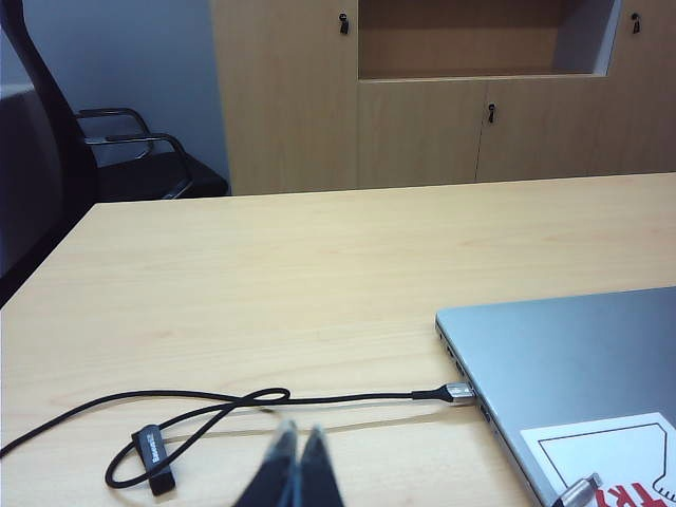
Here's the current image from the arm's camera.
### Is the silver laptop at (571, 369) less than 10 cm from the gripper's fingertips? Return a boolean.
False

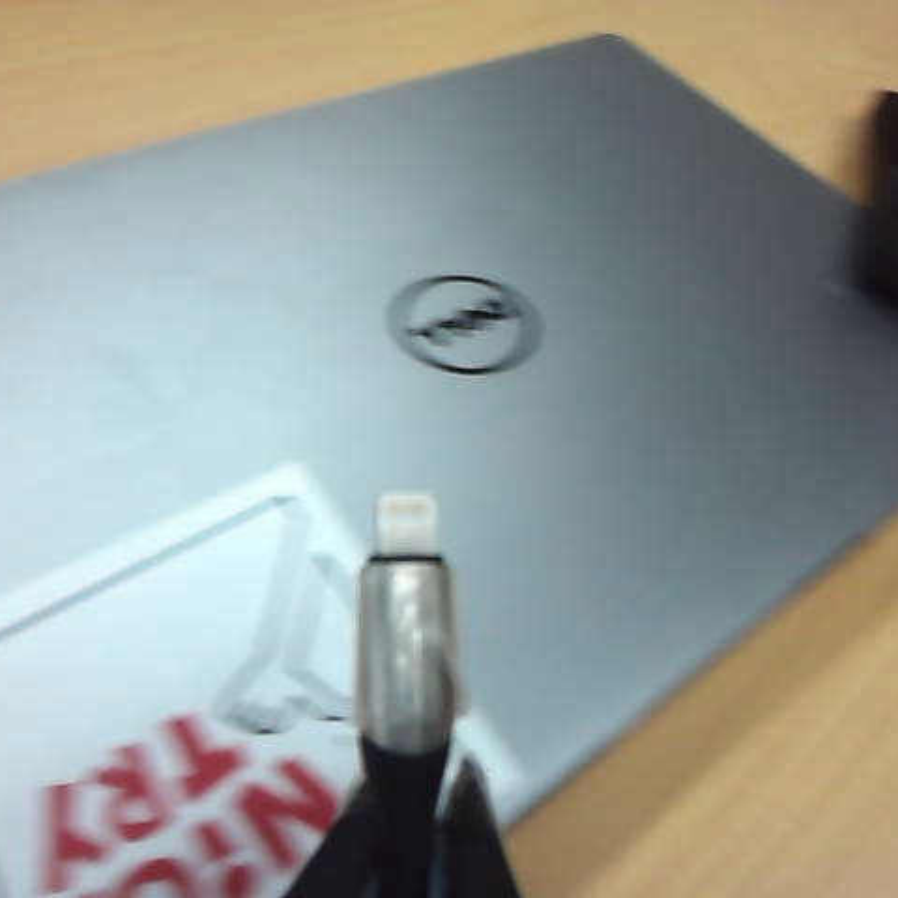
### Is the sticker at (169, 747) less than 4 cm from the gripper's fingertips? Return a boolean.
False

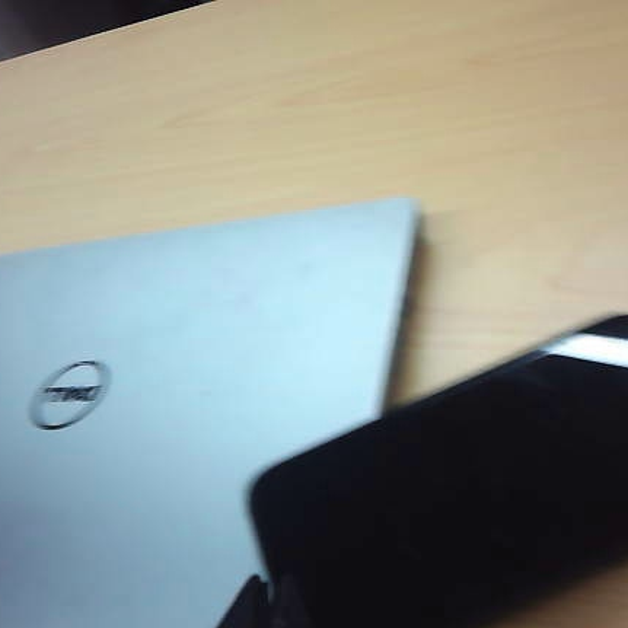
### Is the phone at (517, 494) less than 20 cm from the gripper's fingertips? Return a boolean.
True

